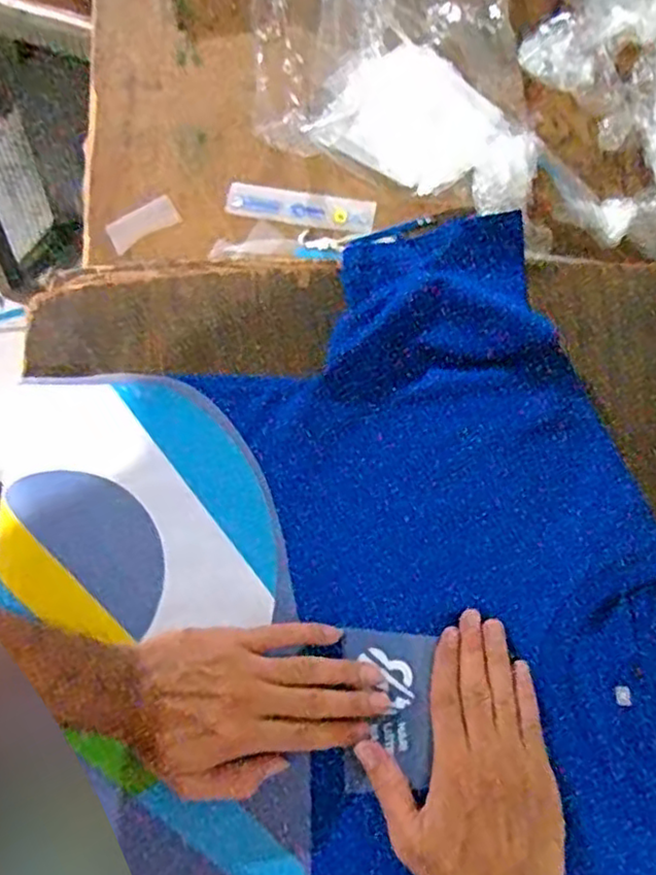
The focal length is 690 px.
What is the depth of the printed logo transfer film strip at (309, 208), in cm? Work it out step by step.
Edges: (226, 198), (374, 219)
True size: about 13.3 cm
Apparent size = sqrt((374 - 226)^2 + (219 - 198)^2) = 149 px
Distance from the camera = focal length * true size / apparent size = 690 * 13.3 / 149 = 61.6 cm
